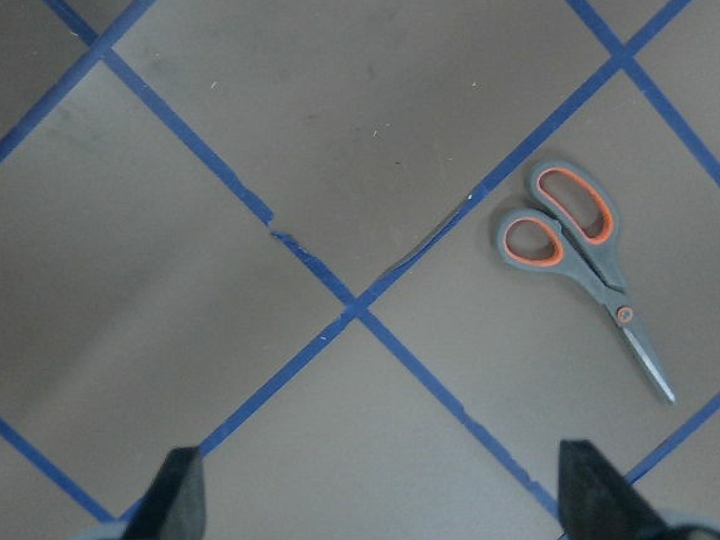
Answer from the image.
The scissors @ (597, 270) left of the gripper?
No.

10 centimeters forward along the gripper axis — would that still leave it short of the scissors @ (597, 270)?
Yes.

